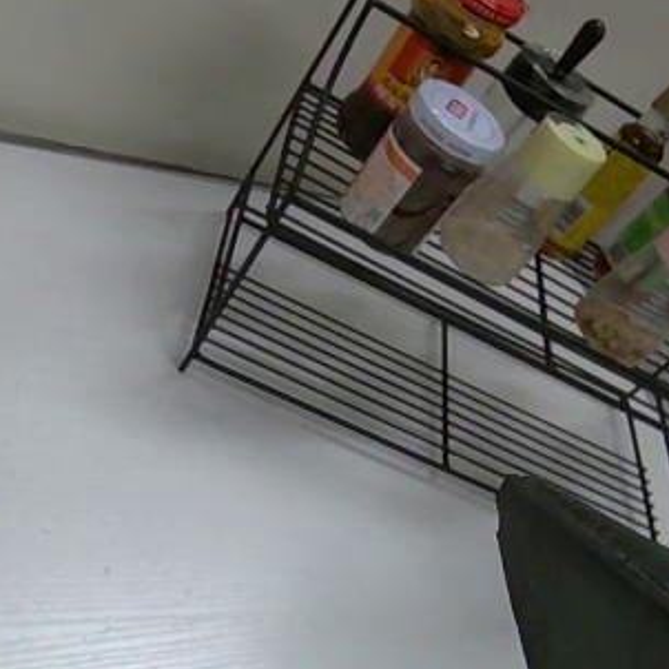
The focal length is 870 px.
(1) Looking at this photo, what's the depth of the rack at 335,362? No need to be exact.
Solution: Approx. 68 cm
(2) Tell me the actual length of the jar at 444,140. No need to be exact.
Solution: Approx. 10 cm
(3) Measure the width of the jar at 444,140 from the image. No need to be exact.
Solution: Approx. 5 cm
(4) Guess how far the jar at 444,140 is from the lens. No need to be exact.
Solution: Approx. 49 cm
